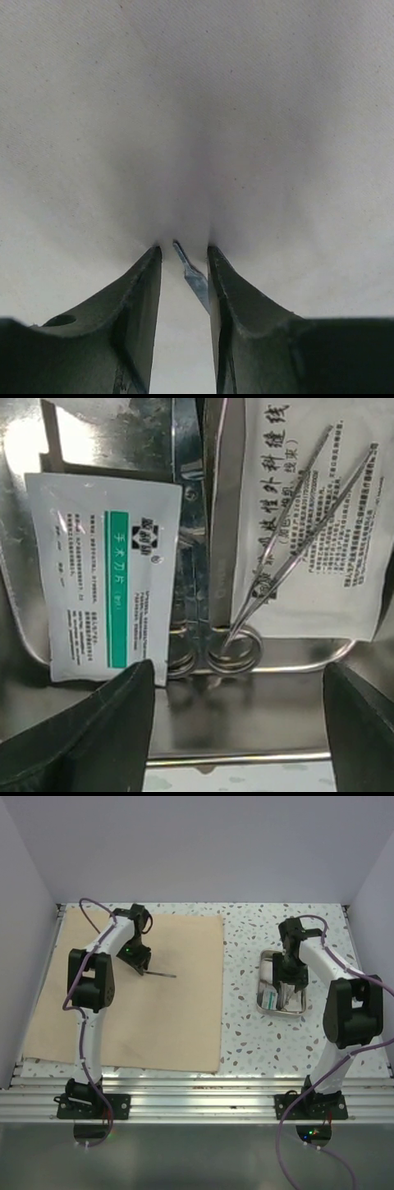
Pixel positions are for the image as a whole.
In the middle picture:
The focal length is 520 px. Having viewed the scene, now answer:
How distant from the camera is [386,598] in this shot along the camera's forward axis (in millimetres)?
196

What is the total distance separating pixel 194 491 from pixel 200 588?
0.134ft

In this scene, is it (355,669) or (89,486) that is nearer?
(89,486)

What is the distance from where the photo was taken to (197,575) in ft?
0.640

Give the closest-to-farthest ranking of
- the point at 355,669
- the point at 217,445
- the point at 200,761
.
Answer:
1. the point at 217,445
2. the point at 200,761
3. the point at 355,669

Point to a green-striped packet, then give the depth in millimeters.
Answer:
(108, 591), 192 millimeters

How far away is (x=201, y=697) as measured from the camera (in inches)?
8.80

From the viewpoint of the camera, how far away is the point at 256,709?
21.9 cm

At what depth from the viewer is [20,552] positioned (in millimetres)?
192

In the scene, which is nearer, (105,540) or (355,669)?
(105,540)

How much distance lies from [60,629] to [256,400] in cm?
11.1

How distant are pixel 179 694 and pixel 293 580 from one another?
7.3 cm

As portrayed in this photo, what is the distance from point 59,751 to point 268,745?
0.438ft

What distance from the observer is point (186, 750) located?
0.661 ft

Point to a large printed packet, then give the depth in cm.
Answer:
(338, 461), 16.2 cm

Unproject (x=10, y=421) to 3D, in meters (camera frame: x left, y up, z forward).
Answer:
(0.056, 0.053, 0.164)

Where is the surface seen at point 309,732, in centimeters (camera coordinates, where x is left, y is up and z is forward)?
(-4.6, -5.7, 20.8)

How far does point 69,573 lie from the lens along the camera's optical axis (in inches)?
7.35

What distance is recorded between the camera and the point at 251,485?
169 millimetres
